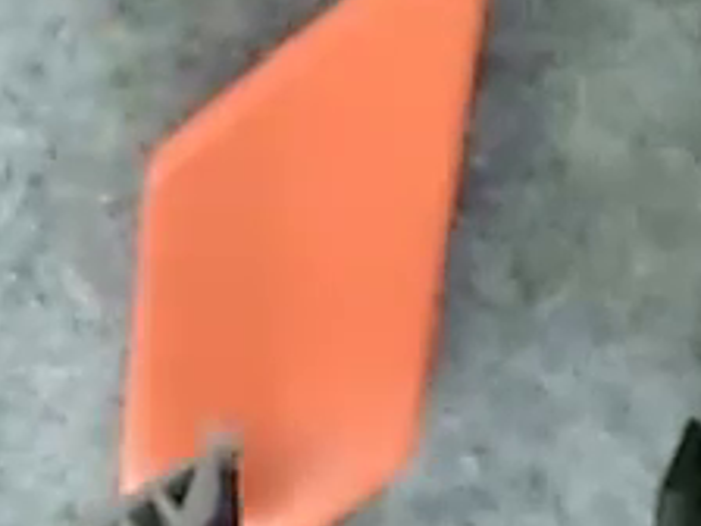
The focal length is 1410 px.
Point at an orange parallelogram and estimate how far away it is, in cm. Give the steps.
Position in the image: (298, 230)
Edge pixels: (143, 197), (446, 243)
Size in pixels = sqrt((446 - 143)**2 + (243 - 197)**2) = 306 px
Real size ~ 2.5 cm
Depth = focal length * real size / size in pixels = 1410 * 2.5 / 306 = 11.5 cm
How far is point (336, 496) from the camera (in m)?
0.123
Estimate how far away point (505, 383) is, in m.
0.126
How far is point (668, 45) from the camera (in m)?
0.115
